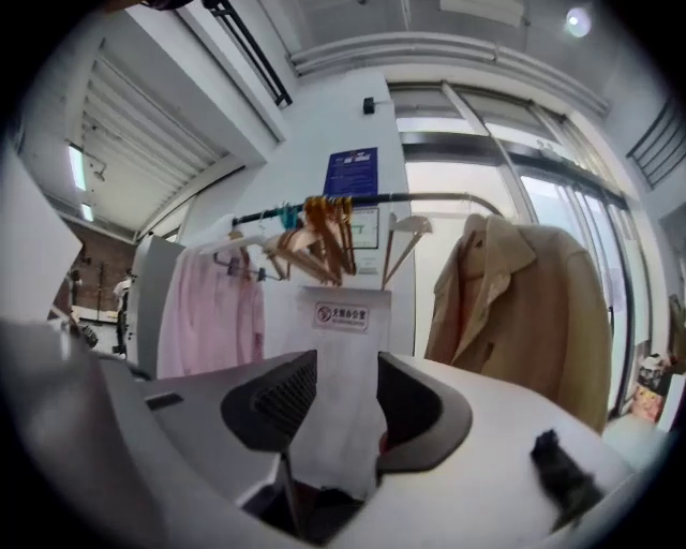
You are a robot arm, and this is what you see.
The distance from the camera to pixel [217, 187] is 139.8 centimeters.
Pixel [462, 309] appears at a camera distance of 35.9 centimeters.
Pixel [234, 136] is at a depth of 89.5 centimeters.
